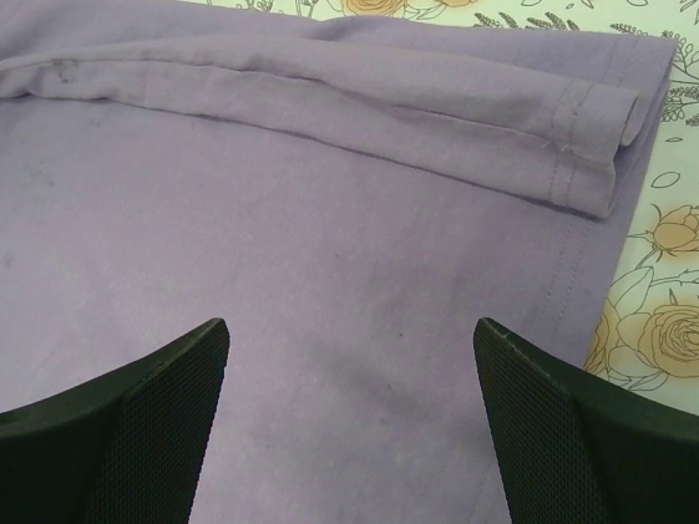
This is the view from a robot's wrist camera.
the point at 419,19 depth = 0.224 meters
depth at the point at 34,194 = 0.307 meters
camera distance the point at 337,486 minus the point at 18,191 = -0.098 meters
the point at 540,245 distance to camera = 0.193 meters
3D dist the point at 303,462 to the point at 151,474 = 0.138 meters
